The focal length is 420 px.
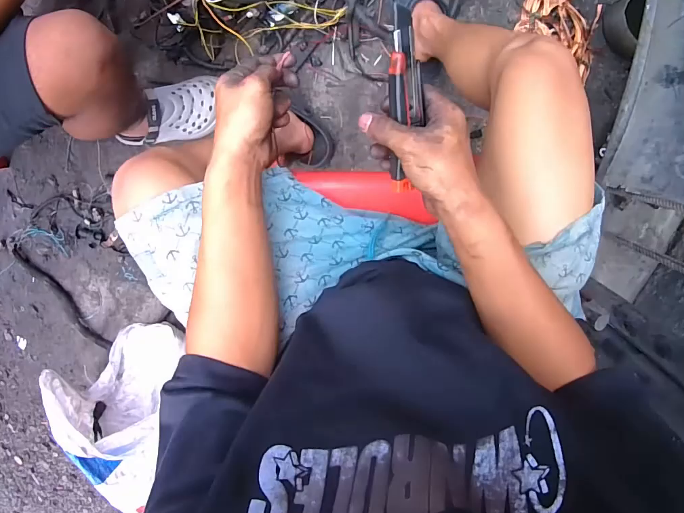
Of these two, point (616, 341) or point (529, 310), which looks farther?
point (616, 341)

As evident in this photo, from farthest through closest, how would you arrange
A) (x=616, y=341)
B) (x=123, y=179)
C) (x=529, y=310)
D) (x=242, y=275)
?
(x=616, y=341)
(x=123, y=179)
(x=242, y=275)
(x=529, y=310)

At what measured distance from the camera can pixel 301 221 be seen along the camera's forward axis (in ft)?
1.411

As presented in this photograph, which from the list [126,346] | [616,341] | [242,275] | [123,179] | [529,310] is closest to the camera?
[529,310]

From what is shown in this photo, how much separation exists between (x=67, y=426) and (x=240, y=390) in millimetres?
685

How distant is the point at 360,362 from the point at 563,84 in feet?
1.015

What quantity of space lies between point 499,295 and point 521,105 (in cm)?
17.8

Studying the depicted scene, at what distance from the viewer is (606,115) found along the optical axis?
81.5 cm

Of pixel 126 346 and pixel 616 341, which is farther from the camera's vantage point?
pixel 126 346

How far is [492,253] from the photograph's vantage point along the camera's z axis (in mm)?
313

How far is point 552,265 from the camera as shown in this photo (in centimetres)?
36.6

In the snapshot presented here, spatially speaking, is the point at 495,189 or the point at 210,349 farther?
the point at 495,189

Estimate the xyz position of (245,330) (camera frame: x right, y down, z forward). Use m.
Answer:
(-0.081, 0.063, 0.343)

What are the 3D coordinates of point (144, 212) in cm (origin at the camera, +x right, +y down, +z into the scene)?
(-19.0, -3.9, 36.8)

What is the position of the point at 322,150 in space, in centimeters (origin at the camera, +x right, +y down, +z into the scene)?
(-3.8, -20.6, 79.1)

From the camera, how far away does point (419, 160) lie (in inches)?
12.11

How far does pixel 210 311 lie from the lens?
1.116 feet

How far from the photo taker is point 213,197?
1.119ft

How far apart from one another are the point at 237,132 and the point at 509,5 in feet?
2.523

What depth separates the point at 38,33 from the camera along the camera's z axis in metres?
0.313

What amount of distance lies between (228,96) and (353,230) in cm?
19.5

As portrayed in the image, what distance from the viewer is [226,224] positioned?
1.118 ft

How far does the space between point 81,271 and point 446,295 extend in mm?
985
